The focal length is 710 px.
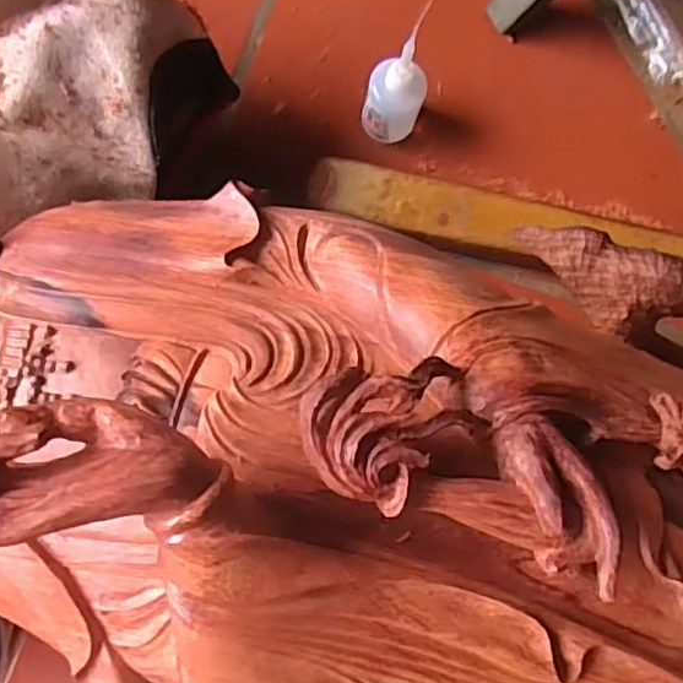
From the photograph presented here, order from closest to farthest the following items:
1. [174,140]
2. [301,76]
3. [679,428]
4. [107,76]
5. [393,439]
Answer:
[393,439] < [679,428] < [107,76] < [174,140] < [301,76]

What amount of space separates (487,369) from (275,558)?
0.075 meters

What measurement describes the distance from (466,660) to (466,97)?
39.5 cm

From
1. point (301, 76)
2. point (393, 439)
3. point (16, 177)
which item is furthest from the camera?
point (301, 76)

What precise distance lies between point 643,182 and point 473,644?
396mm

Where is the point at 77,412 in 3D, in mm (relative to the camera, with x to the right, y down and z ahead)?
(-57, 15, 154)

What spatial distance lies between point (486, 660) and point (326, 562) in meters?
0.055

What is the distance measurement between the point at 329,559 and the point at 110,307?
0.099 meters

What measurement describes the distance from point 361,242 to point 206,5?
1.122ft

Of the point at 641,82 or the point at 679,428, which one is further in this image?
the point at 641,82

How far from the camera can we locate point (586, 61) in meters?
0.493

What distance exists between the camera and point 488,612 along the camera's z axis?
183mm

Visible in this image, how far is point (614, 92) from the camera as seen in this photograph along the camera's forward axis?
49.2 centimetres

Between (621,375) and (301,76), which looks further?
(301,76)

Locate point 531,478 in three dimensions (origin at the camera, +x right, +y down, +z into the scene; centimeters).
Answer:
(4.8, 3.5, 17.9)

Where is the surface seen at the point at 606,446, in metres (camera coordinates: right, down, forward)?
(0.079, 0.032, 0.212)

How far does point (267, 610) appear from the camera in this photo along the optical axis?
163 mm

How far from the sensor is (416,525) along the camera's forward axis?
0.629ft

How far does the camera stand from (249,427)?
192 millimetres

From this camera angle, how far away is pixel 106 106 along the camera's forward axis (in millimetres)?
332

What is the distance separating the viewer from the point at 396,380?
0.564ft

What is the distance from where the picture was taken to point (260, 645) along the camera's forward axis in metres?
0.167

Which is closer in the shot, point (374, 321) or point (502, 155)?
point (374, 321)
